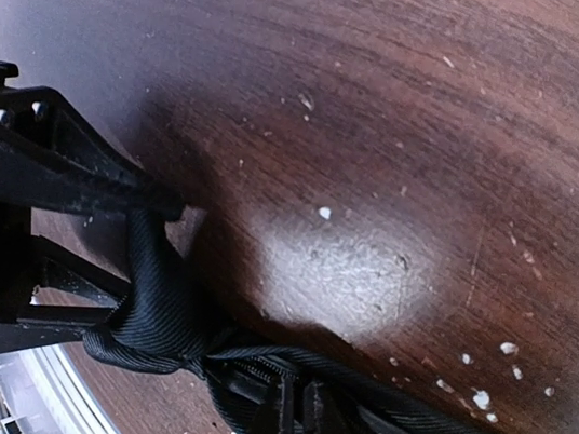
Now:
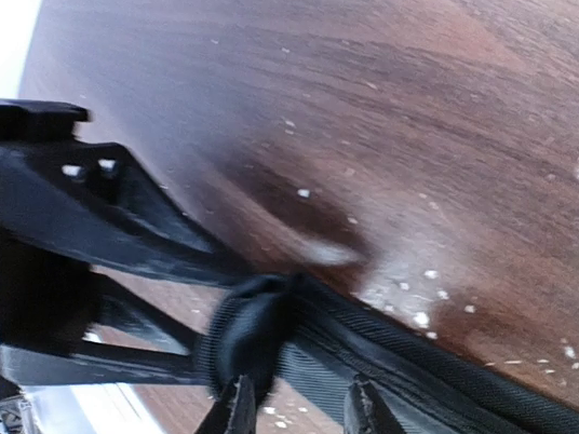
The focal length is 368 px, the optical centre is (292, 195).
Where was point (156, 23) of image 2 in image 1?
out of view
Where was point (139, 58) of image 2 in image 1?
[98, 4]
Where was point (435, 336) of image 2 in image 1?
[495, 419]
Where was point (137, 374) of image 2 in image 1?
moved
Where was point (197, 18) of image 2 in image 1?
out of view
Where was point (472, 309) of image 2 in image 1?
[550, 392]
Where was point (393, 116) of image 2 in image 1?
[481, 113]
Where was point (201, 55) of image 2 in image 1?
out of view
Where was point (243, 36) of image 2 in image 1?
out of view
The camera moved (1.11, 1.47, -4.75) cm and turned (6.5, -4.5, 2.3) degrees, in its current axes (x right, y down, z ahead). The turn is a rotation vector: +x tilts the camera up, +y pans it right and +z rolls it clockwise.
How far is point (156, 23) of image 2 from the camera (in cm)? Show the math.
Match in image 1: out of view, so can't triangulate
Estimated depth ~ 19.8 cm
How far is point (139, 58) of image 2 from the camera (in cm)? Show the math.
Match in image 1: (98, 4)
Lens distortion: too large to triangulate
Estimated depth ~ 20.8 cm
